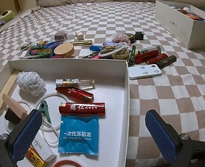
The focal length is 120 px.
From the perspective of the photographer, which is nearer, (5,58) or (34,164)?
(34,164)

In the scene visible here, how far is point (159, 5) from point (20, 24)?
91.5 centimetres

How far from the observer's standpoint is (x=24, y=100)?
0.234m

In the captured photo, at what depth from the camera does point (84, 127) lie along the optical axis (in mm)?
187

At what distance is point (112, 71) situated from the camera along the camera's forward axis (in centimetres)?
24.4

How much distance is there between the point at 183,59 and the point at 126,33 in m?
0.244

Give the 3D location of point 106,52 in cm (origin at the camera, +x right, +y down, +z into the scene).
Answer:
(1.0, -8.1, 31.5)

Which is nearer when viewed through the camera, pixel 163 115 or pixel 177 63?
pixel 163 115

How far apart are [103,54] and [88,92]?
115mm

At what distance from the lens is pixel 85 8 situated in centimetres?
77.6

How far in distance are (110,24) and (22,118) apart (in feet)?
1.683

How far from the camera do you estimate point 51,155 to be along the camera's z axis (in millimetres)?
155

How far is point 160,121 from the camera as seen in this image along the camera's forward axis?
89 mm

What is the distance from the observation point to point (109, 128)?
0.197 m

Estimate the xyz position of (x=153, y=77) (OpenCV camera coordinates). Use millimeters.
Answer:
(122, -12, 271)

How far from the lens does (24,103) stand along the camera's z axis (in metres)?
0.232

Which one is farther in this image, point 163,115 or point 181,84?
point 181,84
